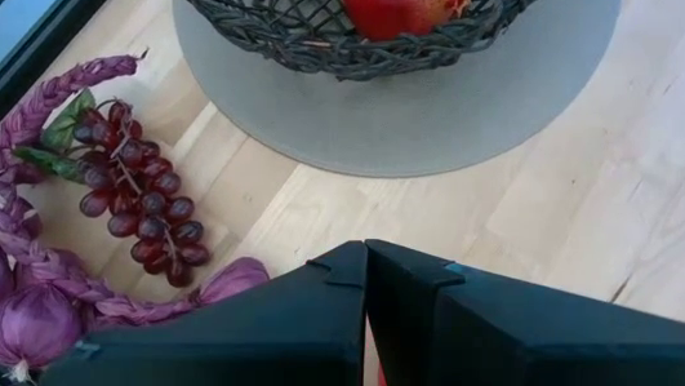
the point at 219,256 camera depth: 318 millimetres
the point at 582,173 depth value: 323 millimetres
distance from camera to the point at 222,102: 343 millimetres
